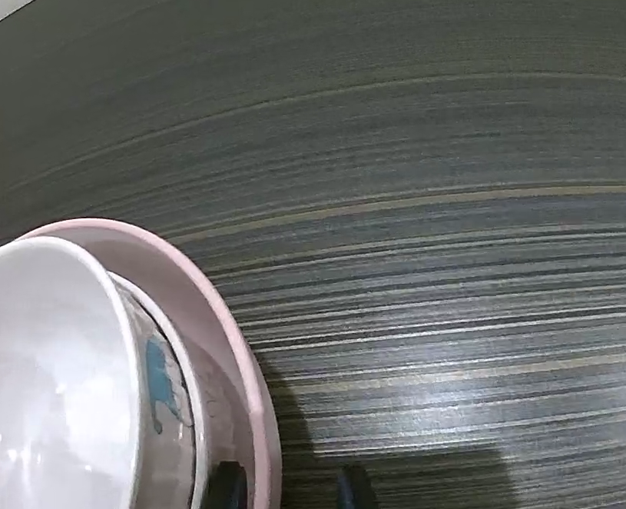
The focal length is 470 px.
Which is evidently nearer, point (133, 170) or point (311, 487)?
point (311, 487)

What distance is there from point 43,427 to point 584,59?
0.291 metres

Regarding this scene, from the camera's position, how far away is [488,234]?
173mm

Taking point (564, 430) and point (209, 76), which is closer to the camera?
point (564, 430)

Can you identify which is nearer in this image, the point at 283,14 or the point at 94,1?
the point at 283,14

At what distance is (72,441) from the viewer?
133mm

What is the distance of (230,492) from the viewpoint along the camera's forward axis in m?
0.091

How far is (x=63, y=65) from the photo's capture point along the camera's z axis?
0.309 meters

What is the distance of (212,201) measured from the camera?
0.696 ft

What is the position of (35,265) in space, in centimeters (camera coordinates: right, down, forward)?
(-8.0, 0.0, 12.1)

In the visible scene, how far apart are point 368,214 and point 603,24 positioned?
19.1 centimetres

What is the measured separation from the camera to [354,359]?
0.165m

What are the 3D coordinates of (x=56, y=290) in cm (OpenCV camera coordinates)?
(-7.6, 0.8, 12.7)

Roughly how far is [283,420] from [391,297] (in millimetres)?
59

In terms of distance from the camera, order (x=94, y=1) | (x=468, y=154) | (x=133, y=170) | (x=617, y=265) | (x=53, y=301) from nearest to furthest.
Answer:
(x=53, y=301) < (x=617, y=265) < (x=468, y=154) < (x=133, y=170) < (x=94, y=1)

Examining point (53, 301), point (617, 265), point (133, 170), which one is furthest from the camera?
point (133, 170)

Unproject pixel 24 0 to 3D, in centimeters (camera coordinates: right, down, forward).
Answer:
(-28.6, -28.7, 37.8)

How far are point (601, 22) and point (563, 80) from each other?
2.69 inches

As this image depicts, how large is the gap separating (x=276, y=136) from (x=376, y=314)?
10.0 cm

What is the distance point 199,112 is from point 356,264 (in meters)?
0.126

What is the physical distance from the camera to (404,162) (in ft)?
0.643

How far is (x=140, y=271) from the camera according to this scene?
0.449ft

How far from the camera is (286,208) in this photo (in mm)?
200
